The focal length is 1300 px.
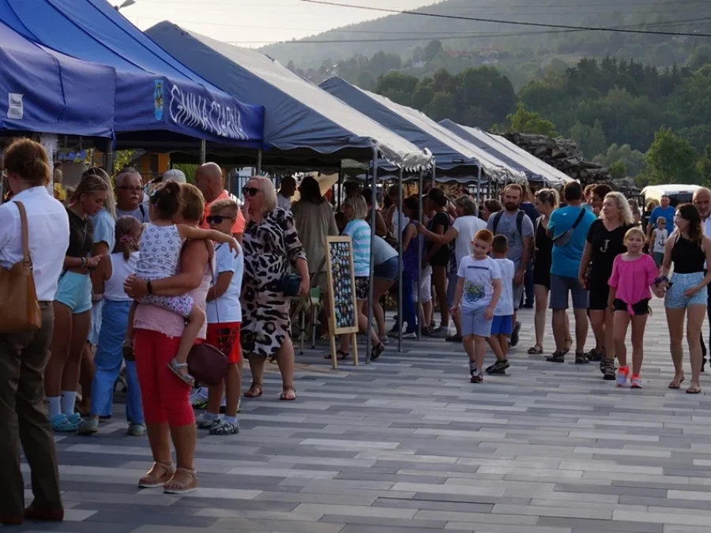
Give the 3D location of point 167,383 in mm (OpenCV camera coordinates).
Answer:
(-963, 598, 6599)

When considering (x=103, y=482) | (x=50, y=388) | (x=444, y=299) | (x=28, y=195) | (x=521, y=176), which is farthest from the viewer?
(x=521, y=176)

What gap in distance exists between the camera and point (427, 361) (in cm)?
1372

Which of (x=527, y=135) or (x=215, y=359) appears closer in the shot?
(x=215, y=359)

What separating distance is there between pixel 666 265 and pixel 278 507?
6122mm

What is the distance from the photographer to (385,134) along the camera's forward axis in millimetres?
14357

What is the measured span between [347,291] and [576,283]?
2408 mm

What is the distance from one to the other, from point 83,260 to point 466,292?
4.69 metres

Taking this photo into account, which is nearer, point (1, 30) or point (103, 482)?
point (103, 482)

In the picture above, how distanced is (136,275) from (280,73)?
8180 millimetres

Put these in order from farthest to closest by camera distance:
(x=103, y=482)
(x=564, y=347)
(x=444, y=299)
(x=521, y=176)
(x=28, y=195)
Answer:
(x=521, y=176) → (x=444, y=299) → (x=564, y=347) → (x=103, y=482) → (x=28, y=195)

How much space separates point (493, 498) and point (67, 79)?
3944 millimetres

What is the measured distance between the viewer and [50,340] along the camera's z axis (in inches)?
236

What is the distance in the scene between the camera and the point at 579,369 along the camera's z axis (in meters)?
13.3

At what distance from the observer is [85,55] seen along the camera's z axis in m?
9.54

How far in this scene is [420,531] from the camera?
6081 millimetres

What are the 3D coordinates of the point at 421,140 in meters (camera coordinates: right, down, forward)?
(0.95, -1.82, 18.70)

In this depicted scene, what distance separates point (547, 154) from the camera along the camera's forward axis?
49.4m

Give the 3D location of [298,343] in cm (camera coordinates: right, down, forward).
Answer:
(-66, 89, 1493)

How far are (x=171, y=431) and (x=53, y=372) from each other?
6.16ft

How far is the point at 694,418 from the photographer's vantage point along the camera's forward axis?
10114mm

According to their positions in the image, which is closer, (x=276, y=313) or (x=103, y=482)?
(x=103, y=482)

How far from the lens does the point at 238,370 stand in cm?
856
